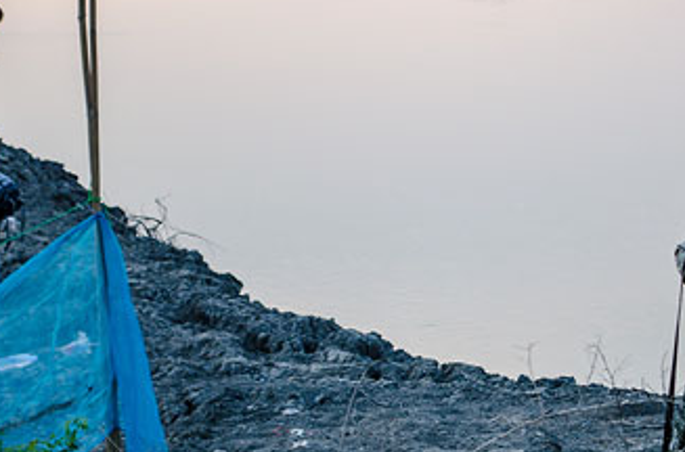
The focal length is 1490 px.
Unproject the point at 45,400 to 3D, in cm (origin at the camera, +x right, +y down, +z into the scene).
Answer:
(-110, 65, 577)

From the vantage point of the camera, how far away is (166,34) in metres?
24.0

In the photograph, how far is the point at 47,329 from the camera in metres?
5.92

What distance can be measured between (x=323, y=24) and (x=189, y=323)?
16807mm

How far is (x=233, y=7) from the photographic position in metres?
28.0

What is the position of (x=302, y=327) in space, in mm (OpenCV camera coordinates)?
(-240, 624, 9356)

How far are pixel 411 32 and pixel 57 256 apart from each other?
1940cm

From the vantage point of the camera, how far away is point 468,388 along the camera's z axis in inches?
316

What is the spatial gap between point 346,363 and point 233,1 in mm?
21209

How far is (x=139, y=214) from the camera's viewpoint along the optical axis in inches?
506

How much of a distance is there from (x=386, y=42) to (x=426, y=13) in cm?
429

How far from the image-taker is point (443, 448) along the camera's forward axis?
6616 mm

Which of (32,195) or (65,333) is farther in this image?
(32,195)

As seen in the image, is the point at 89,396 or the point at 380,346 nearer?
the point at 89,396

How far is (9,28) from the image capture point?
2485 centimetres

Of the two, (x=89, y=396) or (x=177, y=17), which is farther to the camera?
(x=177, y=17)

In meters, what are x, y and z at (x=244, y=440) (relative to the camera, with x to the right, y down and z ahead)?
(-0.44, 0.97, 6.92)

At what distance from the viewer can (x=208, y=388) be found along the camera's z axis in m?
7.72

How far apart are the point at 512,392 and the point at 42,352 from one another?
298 cm

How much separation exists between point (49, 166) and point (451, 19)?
1361 centimetres

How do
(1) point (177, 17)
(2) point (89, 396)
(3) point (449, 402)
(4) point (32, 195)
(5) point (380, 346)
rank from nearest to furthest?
(2) point (89, 396), (3) point (449, 402), (5) point (380, 346), (4) point (32, 195), (1) point (177, 17)

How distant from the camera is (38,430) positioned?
18.7 ft

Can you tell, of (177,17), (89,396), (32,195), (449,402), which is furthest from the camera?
(177,17)
